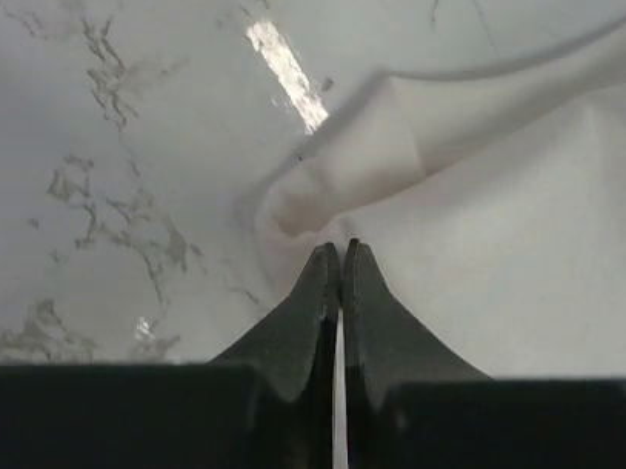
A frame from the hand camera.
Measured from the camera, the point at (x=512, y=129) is one hundred eighty-eight millimetres away.
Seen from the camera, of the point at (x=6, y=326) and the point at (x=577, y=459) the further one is the point at (x=6, y=326).
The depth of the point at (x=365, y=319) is ninety-seven millimetres.
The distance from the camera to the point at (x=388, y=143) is one hundred seventy-two millimetres.
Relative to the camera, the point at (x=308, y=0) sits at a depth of one hundred fifty-three millimetres.
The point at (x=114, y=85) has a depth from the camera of one hundred forty-three millimetres.
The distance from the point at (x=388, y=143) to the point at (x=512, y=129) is forty-six millimetres.
